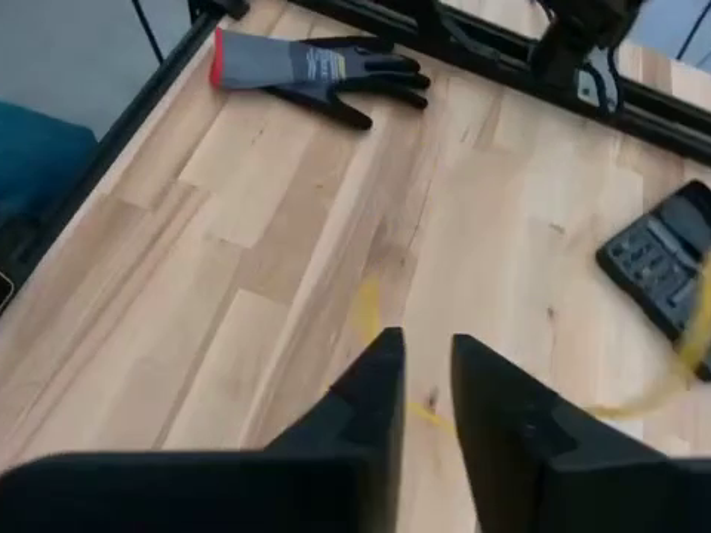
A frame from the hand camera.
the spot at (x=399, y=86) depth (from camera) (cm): 50
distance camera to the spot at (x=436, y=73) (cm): 53
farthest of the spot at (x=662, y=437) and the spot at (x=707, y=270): spot at (x=707, y=270)
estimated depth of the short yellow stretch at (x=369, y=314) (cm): 39
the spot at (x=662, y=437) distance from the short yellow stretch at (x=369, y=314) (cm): 27
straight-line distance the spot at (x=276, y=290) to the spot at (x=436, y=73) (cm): 32
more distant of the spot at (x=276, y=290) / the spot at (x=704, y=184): spot at (x=704, y=184)
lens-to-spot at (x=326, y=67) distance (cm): 49
